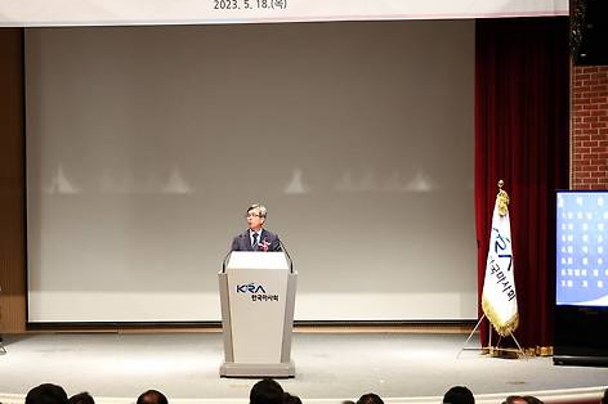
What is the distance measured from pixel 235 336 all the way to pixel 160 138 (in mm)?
3435

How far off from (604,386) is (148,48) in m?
5.49

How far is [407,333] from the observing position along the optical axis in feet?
37.0

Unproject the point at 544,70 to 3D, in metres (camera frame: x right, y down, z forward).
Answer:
(2.14, -1.18, 10.38)

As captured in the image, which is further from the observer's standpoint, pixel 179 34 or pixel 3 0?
pixel 179 34

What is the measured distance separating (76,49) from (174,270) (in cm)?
237

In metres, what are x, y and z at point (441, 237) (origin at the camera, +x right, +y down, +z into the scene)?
(1.33, 0.34, 11.31)

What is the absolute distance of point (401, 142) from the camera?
37.0 ft

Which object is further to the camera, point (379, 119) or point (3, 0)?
point (379, 119)

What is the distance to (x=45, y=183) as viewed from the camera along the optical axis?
11330 millimetres

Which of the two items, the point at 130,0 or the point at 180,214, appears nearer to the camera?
the point at 130,0

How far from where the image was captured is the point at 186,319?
11349mm

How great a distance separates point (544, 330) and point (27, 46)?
558 cm

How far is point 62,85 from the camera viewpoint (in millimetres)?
11250

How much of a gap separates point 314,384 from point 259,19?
2.71 metres

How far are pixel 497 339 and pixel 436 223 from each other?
1.50 metres

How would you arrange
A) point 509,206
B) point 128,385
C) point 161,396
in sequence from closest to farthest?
point 161,396 < point 128,385 < point 509,206

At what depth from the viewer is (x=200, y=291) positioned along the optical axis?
11352mm

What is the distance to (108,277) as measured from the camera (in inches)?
446

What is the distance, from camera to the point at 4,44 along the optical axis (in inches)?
444

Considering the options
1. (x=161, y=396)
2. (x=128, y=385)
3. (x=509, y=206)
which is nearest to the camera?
(x=161, y=396)

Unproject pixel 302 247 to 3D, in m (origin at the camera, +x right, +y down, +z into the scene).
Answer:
(-0.02, 0.45, 11.32)

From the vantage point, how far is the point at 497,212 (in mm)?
9822
